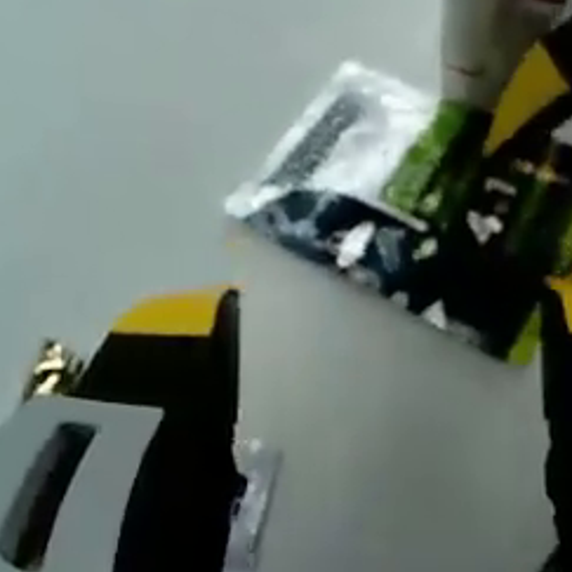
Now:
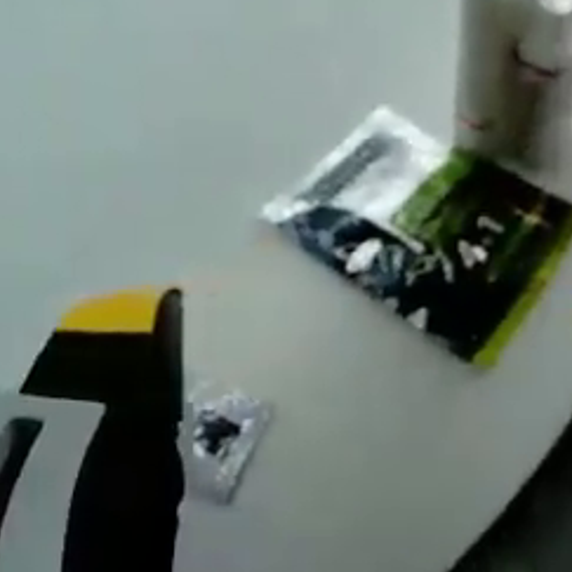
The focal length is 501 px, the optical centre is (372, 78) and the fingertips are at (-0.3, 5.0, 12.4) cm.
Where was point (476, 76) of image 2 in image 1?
[466, 13]
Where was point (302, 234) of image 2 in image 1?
[277, 227]
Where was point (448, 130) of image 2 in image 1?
[433, 81]
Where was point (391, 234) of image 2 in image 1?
[385, 213]
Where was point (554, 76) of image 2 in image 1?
[559, 2]
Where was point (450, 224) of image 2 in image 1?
[453, 193]
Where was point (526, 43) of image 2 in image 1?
out of view
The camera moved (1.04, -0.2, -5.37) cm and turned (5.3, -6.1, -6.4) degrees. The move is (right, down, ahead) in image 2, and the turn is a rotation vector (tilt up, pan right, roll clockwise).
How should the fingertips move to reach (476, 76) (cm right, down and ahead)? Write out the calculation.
Match in image 1: (466, 13)
Lens distortion: small
Without the rotation = (466, 13) rotated by (-5.3, 6.1, 6.4) degrees = (526, 73)
Shift in x = 526 − 476 = 50 px
Pixels from centre = 526 − 372 = 154 px
Depth = (focal length × move right − pixels from centre × move ahead) / shift = (501 × 1.04 − 154 × (-5.37)) / 50 = (521.04 − (-826.98)) / 50 = 1348.02 / 50 = 27.0 cm
Right of the camera = (x − centre x) × depth / focal length = (476 − 372) × 27.0 / 501 = 5.6 cm
Down from the camera = (y − centre y) × depth / focal length = (76 − 78) × 27.0 / 501 = -0.1 cm
Offset = (right, down, depth) − fingertips = (5.6, -0.1, 27.0) − (-0.3, 5.0, 12.4) = (5.9, -5.1, 14.6) cm
Between the fingers? no
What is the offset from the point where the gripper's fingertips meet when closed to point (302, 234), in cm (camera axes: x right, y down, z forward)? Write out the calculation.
Match in image 1: (277, 227)
Lens distortion: small
Without the rotation = (277, 227) rotated by (-5.3, 6.1, 6.4) degrees = (310, 267)
Shift in y = 267 − 234 = 33 px
Pixels from centre = 267 − 78 = 189 px
Depth = (focal length × move down − pixels from centre × move ahead) / shift = (501 × (-0.2) − 189 × (-5.37)) / 33 = (-100.2 − (-1014.93)) / 33 = 914.73 / 33 = 27.7 cm
Right of the camera ≈ -4.1 cm
Down from the camera ≈ 8.9 cm
Offset = (right, down, depth) − fingertips = (-4.1, 8.9, 27.7) − (-0.3, 5.0, 12.4) = (-3.8, 3.9, 15.3) cm
Between the fingers? no
